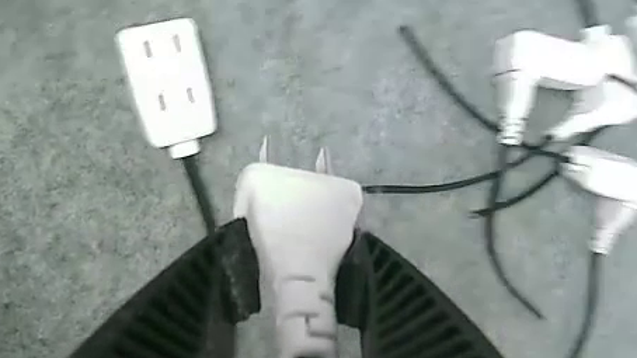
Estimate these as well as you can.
Along its longest axis, the white outlet block measures 5 centimeters.
The white outlet block sits 26 centimeters from the camera.
The width across the white outlet block works out to 3 centimeters.
Straight-line distance, the white outlet block @ [166, 86] to the white two-prong plug @ [296, 232]: 15 centimeters.
The picture puts the white two-prong plug at a depth of 13 centimeters.
